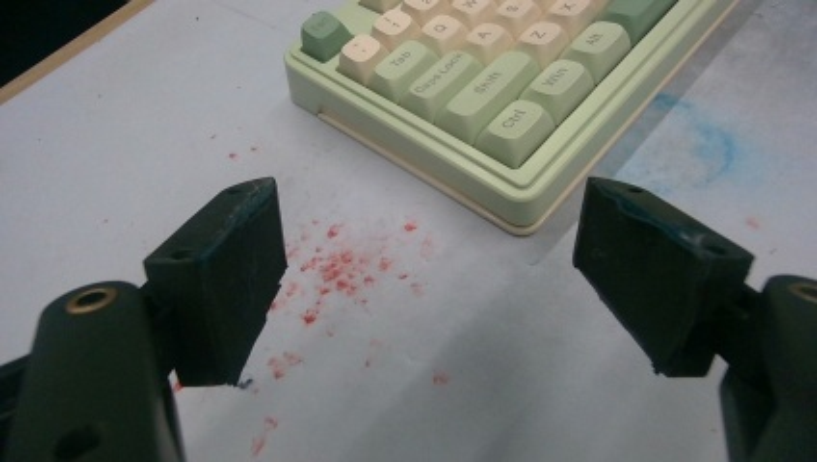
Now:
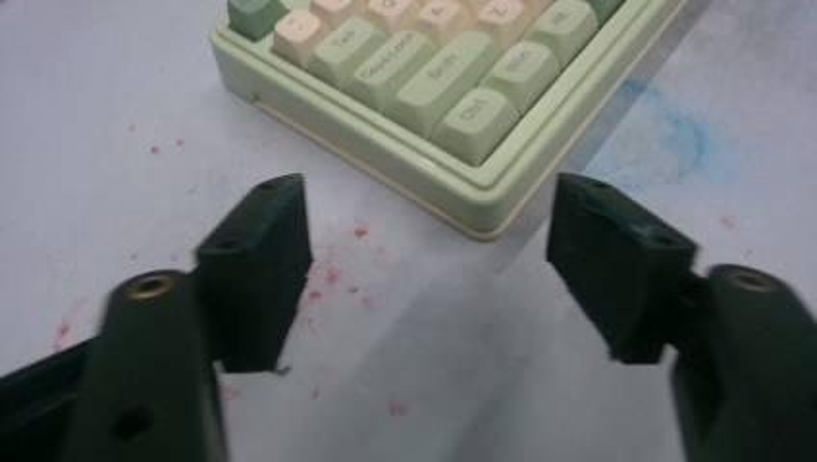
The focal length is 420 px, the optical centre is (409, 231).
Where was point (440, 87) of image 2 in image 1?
[484, 100]
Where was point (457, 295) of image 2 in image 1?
[496, 283]
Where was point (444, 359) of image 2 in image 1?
[482, 337]
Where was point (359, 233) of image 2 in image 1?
[408, 228]
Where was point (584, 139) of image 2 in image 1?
[617, 147]
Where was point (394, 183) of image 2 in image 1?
[440, 185]
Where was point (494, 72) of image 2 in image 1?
[533, 86]
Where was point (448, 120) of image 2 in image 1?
[490, 128]
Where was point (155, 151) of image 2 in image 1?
[232, 156]
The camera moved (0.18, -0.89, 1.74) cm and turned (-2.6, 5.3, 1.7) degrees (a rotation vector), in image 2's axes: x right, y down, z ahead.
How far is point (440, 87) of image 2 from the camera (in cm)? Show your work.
In image 1: (484, 100)
Lens distortion: small
Corrected for the turn = (484, 100) rotated by (2.6, -5.3, -1.7) degrees = (441, 79)
Shift in y = 79 - 87 = -8 px, too small to triangulate
Depth: about 12.7 cm
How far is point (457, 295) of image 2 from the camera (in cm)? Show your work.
In image 1: (496, 283)
Lens distortion: small
Corrected for the turn = (496, 283) rotated by (2.6, -5.3, -1.7) degrees = (457, 261)
Shift in y = 261 - 295 = -34 px
Pixels from centre = 261 - 231 = 30 px
Depth = (focal length * move down - pixels from centre * move ahead) / shift = (420 * (-0.89) - 30 * 1.74) / (-34) = (-373.8 - 52.2) / (-34) = -426 / (-34) = 12.5 cm
